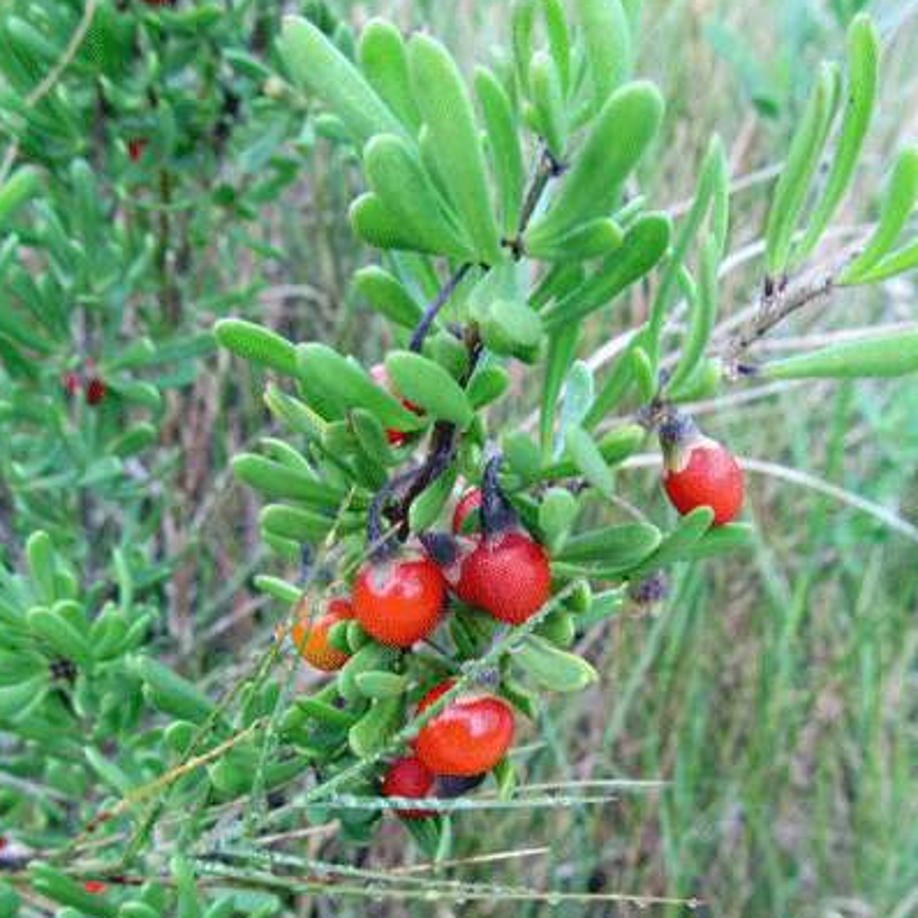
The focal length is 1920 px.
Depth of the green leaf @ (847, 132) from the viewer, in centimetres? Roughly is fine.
I'd say 18 centimetres.
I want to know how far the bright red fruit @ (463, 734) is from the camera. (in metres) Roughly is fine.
I'd say 0.19 metres.
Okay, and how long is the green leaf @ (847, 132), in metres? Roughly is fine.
Around 0.02 metres, longest side.
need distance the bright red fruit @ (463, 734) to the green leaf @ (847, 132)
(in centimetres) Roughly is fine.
Estimated: 7 centimetres.
